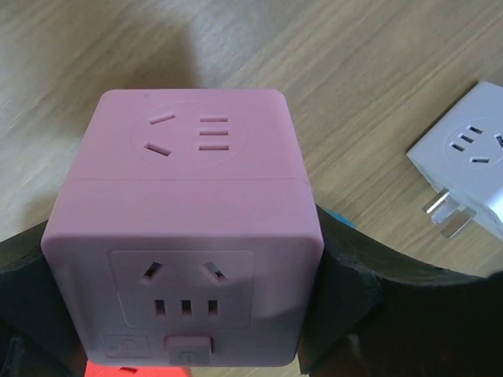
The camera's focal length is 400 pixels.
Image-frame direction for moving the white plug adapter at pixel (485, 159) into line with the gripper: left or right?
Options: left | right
left
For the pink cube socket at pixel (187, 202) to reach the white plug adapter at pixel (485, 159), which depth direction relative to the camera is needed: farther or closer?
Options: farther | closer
farther
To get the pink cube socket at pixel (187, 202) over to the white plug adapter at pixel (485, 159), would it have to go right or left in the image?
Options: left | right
right
